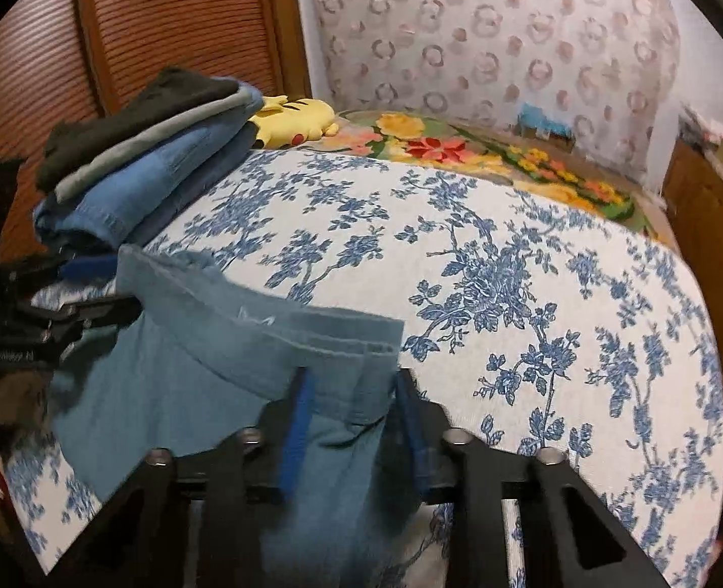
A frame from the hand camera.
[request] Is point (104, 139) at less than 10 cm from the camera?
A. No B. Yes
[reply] A. No
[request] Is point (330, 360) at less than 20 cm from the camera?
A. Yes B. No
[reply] A. Yes
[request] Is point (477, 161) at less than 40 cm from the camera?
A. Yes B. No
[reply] B. No
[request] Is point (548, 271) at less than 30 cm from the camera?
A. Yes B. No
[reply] A. Yes
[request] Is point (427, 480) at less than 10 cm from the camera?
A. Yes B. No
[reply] A. Yes
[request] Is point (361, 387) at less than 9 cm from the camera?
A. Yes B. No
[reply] B. No
